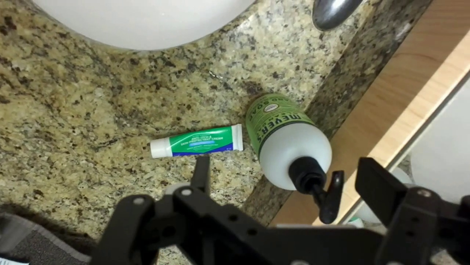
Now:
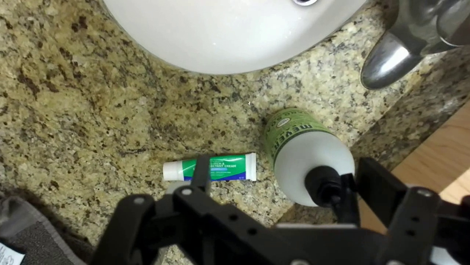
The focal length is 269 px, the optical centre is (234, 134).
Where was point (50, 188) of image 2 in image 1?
[35, 197]
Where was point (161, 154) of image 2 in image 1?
[133, 140]
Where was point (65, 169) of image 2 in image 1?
[44, 176]
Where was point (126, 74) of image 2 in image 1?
[73, 69]
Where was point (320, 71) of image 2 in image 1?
[270, 23]
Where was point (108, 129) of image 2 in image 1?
[73, 128]
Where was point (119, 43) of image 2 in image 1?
[56, 37]
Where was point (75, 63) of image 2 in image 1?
[17, 68]
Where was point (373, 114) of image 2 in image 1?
[332, 55]
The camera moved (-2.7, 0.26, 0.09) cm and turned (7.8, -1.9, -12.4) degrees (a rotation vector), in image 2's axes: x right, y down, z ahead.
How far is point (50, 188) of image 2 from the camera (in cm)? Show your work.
Match in image 1: (35, 197)
Lens distortion: small
Corrected for the turn = (35, 197) rotated by (-7.8, 1.9, 12.4) degrees = (30, 190)
Shift in x = 30 - 50 = -20 px
Pixels from centre = 30 - 234 = -204 px
Depth = (focal length * move right - pixels from centre * move ahead) / shift = (269 * (-2.7) - (-204) * 0.09) / (-20) = (-726.3 - (-18.36)) / (-20) = -707.94 / (-20) = 35.4 cm
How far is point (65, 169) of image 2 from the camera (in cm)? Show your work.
Match in image 1: (44, 176)
Lens distortion: small
Corrected for the turn = (44, 176) rotated by (-7.8, 1.9, 12.4) degrees = (45, 171)
Shift in x = 45 - 65 = -20 px
Pixels from centre = 45 - 234 = -189 px
Depth = (focal length * move right - pixels from centre * move ahead) / shift = (269 * (-2.7) - (-189) * 0.09) / (-20) = (-726.3 - (-17.01)) / (-20) = -709.29 / (-20) = 35.5 cm
